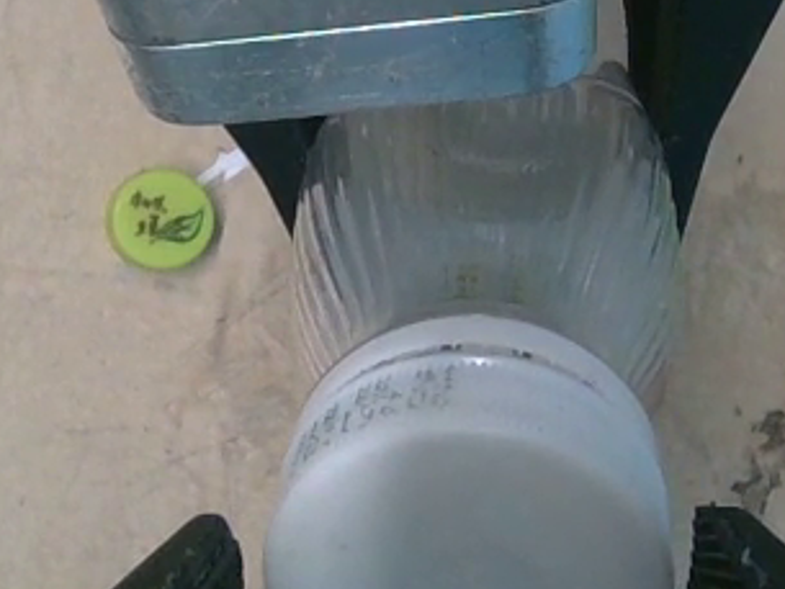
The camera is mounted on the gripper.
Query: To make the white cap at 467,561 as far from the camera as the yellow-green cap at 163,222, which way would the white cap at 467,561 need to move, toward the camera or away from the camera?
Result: away from the camera
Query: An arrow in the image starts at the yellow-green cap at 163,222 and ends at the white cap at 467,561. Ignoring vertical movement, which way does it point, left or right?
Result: right
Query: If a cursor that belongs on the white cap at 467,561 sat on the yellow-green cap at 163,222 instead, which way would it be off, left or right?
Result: left
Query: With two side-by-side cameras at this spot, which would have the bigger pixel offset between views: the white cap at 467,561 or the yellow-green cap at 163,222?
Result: the white cap
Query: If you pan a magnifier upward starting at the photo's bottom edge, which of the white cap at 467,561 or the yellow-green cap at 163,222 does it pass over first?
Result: the white cap
